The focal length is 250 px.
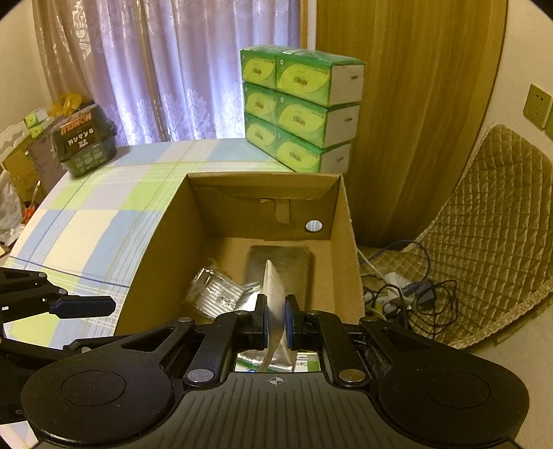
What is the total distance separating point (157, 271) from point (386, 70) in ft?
1.975

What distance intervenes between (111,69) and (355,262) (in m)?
1.707

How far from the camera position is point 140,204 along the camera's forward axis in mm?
485

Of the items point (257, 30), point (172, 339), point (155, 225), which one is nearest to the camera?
point (172, 339)

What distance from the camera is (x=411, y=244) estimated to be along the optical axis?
78.9cm

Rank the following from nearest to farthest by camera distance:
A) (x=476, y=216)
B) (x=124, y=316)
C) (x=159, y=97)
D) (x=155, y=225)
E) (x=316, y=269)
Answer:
(x=124, y=316) < (x=316, y=269) < (x=155, y=225) < (x=476, y=216) < (x=159, y=97)

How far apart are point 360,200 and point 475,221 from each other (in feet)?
1.168

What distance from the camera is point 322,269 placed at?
1.223ft

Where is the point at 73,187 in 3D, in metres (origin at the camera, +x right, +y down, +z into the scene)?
(-0.570, -0.146, 0.550)

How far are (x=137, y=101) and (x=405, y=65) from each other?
4.787ft

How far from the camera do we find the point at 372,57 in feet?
1.447

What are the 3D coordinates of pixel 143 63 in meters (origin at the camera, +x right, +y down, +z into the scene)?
(-0.739, -0.986, 1.056)

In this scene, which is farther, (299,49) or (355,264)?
(299,49)

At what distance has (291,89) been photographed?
403 mm

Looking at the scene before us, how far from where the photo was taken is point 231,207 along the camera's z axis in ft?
1.194

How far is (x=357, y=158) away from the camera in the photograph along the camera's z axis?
64.8 centimetres

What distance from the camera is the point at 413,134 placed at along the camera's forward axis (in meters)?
0.575

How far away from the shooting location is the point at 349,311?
0.240 m

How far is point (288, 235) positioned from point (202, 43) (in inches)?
51.70

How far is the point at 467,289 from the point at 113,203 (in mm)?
855

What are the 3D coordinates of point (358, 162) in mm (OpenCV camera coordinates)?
(224, -209, 657)

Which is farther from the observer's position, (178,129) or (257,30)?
(178,129)

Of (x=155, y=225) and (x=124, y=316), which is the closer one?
(x=124, y=316)
